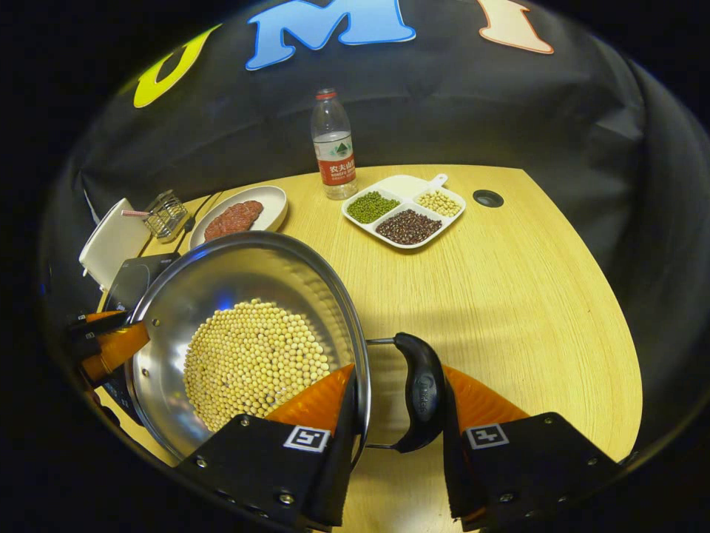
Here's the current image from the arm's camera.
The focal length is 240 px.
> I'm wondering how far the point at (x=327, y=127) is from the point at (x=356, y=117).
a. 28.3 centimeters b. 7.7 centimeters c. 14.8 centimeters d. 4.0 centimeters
c
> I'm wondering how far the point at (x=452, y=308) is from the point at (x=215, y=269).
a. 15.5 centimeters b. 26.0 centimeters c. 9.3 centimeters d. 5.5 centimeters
b
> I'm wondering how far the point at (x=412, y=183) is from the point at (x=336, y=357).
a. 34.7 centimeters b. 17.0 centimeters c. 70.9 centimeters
a
